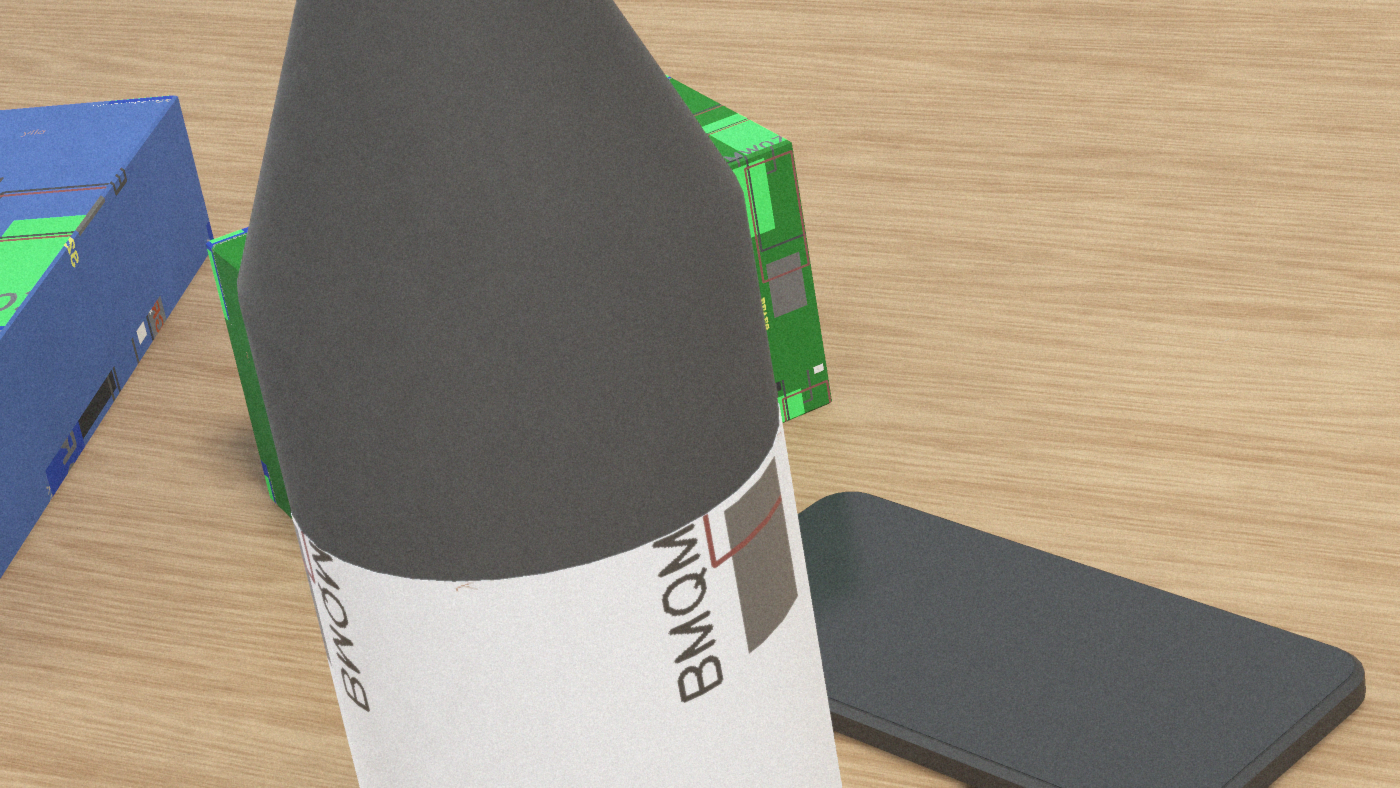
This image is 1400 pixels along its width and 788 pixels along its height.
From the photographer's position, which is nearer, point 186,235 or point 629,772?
point 629,772

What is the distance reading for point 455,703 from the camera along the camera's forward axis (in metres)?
0.47

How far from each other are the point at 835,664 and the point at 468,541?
0.790 feet

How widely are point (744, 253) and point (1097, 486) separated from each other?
29.9 centimetres

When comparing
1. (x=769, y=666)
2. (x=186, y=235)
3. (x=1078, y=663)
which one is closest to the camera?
(x=769, y=666)

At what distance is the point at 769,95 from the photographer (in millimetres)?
983

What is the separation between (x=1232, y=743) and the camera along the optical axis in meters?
0.63

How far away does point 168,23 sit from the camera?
1126mm

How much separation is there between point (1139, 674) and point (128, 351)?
33.7cm

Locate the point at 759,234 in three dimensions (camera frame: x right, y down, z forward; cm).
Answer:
(1.4, -3.9, 77.2)

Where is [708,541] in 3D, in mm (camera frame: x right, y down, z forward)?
(1, 21, 462)

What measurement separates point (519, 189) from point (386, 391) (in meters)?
0.03

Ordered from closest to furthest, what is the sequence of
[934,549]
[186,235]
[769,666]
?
[769,666], [934,549], [186,235]

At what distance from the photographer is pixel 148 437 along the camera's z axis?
2.768 feet

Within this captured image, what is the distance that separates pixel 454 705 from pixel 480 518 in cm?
3.4

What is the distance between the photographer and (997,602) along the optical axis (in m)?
0.69

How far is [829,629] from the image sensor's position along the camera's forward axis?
69.3cm

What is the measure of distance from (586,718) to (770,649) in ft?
0.10

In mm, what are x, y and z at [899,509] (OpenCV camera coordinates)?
(46, 27, 733)

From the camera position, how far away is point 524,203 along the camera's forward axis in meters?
0.43

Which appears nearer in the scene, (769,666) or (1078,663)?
(769,666)

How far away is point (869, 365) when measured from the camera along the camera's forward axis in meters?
0.82

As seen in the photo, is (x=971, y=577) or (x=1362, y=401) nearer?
(x=971, y=577)
